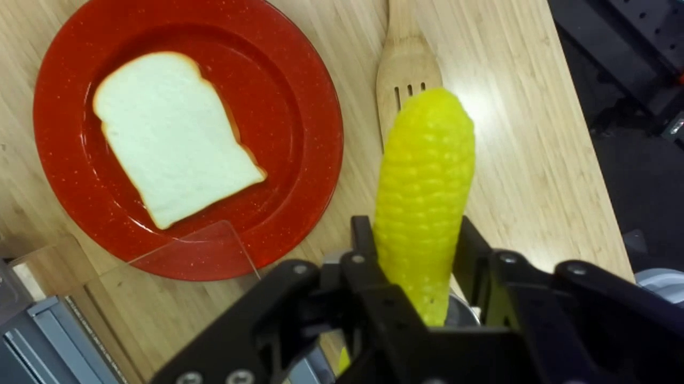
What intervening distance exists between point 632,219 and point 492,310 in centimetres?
153.0

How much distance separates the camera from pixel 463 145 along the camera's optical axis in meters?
0.136

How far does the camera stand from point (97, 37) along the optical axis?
0.316 m

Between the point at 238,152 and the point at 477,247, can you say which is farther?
the point at 238,152

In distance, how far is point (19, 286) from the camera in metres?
0.306

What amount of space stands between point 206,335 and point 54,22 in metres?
0.355

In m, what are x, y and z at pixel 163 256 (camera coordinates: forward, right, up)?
(0.360, -0.164, -0.058)

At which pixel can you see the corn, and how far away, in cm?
(425, 187), 13.7 cm

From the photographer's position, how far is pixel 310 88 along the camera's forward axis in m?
0.329

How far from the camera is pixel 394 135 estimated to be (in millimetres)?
143

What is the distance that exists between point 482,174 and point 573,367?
31.3cm

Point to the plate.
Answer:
(270, 106)

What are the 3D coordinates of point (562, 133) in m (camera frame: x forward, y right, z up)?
(0.363, 0.203, 0.056)

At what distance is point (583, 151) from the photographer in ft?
1.209

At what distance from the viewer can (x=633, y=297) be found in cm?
10.7

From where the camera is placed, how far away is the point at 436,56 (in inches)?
13.35

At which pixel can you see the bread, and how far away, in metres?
(171,133), 0.330 metres

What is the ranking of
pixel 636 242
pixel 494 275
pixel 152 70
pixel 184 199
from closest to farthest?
pixel 494 275 < pixel 152 70 < pixel 184 199 < pixel 636 242

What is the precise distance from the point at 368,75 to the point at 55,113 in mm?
265

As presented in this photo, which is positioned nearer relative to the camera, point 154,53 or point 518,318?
point 518,318
